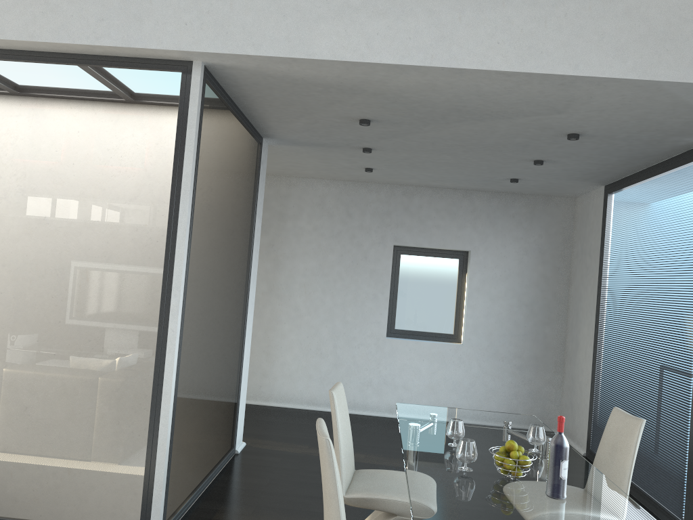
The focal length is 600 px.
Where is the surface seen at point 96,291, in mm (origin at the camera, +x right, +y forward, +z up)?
(-1402, 3365, -176)

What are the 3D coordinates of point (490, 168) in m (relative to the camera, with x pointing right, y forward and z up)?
(1.36, 5.68, 0.86)

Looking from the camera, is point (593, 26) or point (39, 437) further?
point (39, 437)

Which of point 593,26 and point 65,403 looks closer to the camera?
point 593,26

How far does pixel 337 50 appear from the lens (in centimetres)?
319

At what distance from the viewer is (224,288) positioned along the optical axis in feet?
14.1

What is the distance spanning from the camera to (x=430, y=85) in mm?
3462

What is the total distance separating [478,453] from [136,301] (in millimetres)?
2007

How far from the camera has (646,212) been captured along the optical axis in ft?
16.6

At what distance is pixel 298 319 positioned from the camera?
7.06 m

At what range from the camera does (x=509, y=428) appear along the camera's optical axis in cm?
361

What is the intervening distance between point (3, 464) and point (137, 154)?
6.20 ft

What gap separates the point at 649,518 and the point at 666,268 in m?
2.85

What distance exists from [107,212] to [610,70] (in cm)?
281

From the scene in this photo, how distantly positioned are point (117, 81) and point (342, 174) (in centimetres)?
347

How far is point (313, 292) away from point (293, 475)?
2.73 m

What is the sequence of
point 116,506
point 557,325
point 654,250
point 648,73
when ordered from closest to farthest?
point 648,73, point 116,506, point 654,250, point 557,325

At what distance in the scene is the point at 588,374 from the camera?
19.9 feet

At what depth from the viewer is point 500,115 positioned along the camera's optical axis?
3.93m

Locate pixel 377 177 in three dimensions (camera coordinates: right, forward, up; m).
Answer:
(0.35, 6.67, 0.91)

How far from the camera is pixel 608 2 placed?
3119 millimetres

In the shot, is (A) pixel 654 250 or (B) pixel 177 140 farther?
(A) pixel 654 250

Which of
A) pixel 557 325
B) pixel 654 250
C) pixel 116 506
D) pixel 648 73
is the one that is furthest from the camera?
pixel 557 325
